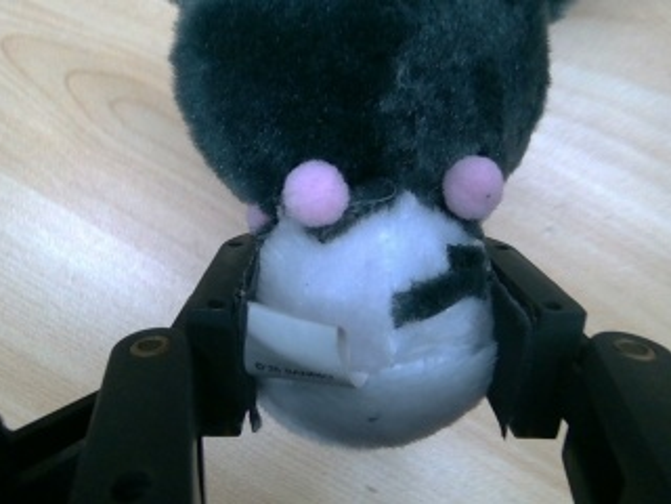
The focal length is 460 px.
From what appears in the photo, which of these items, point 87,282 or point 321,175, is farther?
point 87,282

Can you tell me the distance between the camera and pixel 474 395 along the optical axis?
83mm

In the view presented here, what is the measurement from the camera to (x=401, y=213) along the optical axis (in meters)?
0.073

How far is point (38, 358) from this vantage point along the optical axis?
7.23 inches

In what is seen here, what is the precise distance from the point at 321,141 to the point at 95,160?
0.147 m

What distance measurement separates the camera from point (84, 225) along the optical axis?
18.2 cm

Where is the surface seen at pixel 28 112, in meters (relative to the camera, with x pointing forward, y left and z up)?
(0.181, 0.124, 0.057)

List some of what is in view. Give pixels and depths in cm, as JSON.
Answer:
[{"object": "plush toy", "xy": [365, 158], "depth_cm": 7.1}]

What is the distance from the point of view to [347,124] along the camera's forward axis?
0.069 m

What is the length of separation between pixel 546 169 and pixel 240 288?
0.481ft

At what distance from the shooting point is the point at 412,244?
7.4 centimetres

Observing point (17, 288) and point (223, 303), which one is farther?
point (17, 288)

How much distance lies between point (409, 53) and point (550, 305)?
4.6 cm

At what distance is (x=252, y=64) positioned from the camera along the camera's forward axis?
69 millimetres

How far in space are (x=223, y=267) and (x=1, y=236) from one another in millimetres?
147

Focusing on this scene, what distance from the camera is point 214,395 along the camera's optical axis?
0.079m

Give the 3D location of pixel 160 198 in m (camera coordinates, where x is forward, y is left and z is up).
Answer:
(0.182, 0.071, 0.022)
